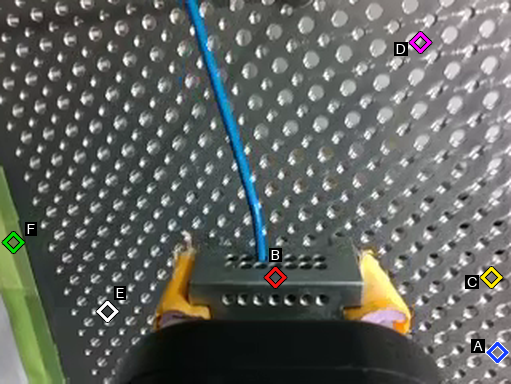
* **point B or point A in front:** point B
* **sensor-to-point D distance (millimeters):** 278
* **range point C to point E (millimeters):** 293
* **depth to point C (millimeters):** 310
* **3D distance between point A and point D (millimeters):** 213
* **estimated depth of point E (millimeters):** 400
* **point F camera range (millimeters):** 402
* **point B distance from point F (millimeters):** 354
